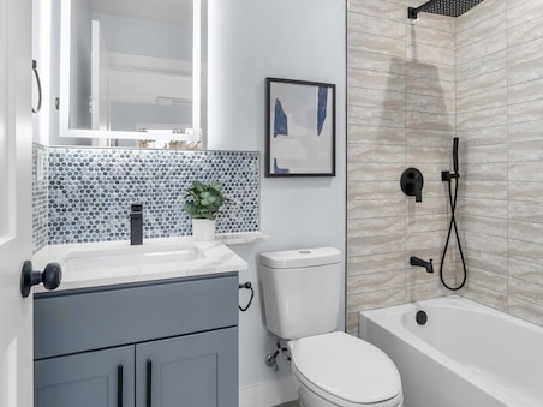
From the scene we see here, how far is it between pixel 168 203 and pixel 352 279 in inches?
44.4

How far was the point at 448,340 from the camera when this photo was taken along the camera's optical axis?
229 cm

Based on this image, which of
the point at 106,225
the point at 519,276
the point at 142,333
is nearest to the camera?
the point at 142,333

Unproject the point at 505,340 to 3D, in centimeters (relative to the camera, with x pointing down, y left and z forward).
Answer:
(75, -128, 206)

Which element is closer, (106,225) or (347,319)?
(106,225)

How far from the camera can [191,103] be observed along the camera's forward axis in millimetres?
1838

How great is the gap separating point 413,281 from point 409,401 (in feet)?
2.41

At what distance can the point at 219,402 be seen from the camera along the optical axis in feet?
4.42

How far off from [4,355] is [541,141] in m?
2.32

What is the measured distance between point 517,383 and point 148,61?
2.45 meters

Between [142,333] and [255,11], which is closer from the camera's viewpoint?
[142,333]

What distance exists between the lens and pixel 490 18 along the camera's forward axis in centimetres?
218

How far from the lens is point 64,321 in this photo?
3.82ft

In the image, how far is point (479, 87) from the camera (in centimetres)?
226

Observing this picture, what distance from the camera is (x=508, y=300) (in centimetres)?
214

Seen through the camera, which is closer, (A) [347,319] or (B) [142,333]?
(B) [142,333]

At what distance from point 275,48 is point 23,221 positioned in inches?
61.6

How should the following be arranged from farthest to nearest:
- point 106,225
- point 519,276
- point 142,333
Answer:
point 519,276 → point 106,225 → point 142,333

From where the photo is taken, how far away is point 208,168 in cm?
189

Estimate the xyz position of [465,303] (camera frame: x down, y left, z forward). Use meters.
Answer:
(0.62, -1.21, 2.35)

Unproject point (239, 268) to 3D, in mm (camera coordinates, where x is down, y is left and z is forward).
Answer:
(223, 108, 1329)

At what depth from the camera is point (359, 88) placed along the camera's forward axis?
2172mm

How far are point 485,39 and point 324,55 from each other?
3.34ft
